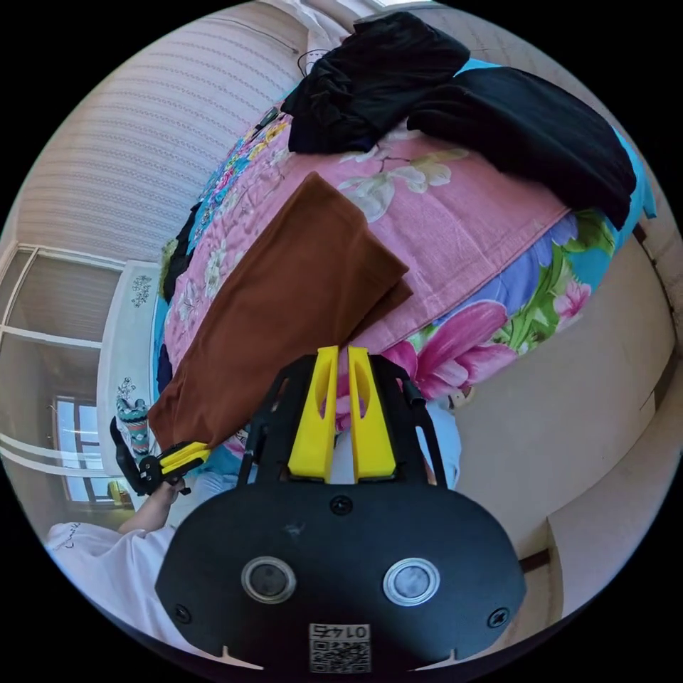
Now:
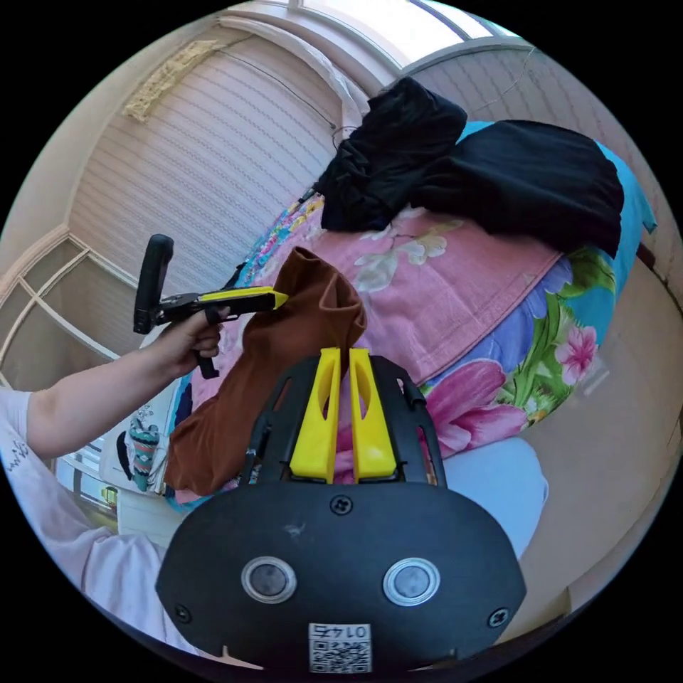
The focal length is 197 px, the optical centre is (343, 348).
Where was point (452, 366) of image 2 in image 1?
[458, 306]
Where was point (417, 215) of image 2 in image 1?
[411, 138]
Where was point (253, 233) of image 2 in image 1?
[206, 170]
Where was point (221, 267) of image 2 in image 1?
[174, 213]
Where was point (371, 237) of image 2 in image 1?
[354, 159]
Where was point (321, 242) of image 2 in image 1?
[289, 167]
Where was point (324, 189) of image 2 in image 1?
[295, 109]
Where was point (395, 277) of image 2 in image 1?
[392, 205]
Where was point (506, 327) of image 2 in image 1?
[514, 270]
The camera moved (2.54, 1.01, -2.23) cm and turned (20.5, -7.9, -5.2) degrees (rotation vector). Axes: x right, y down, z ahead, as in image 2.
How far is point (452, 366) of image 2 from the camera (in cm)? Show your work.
In image 1: (458, 306)
Lens distortion: too large to triangulate
Depth by eye ≈ 16.2 cm
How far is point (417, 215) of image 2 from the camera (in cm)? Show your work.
In image 1: (411, 138)
Lens distortion: too large to triangulate
Depth by eye ≈ 25.7 cm
